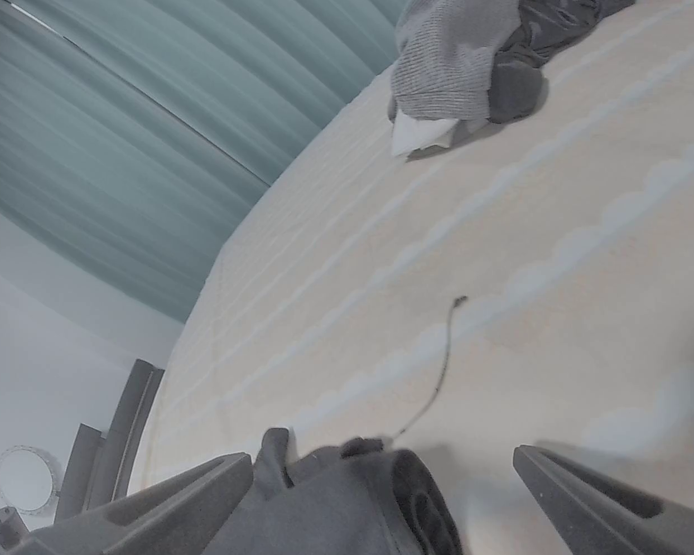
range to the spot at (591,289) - 0.094 m
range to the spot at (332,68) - 1.190 m
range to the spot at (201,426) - 0.352 m
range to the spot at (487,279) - 0.139 m
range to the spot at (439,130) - 0.224 m
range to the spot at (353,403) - 0.163 m
